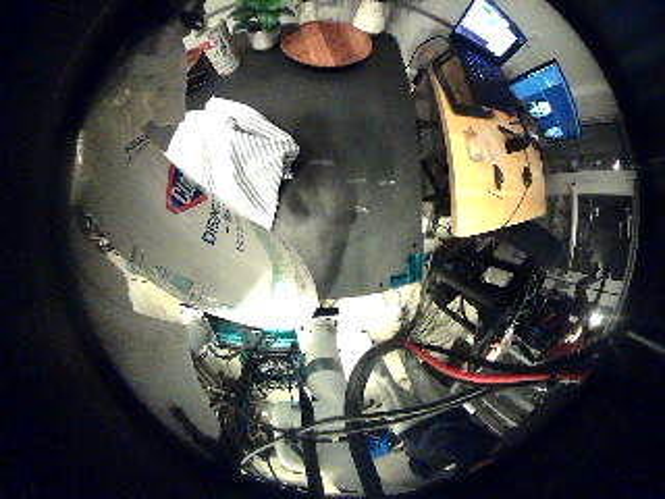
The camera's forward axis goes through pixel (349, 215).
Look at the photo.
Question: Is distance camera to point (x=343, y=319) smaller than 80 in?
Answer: yes

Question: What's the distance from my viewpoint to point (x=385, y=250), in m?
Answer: around 0.370 m

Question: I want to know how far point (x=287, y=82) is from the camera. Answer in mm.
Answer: around 307 mm

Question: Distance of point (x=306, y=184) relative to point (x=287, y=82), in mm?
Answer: around 281 mm

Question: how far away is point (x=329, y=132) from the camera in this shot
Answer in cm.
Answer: around 33.5 cm

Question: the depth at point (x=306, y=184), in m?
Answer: around 0.327 m

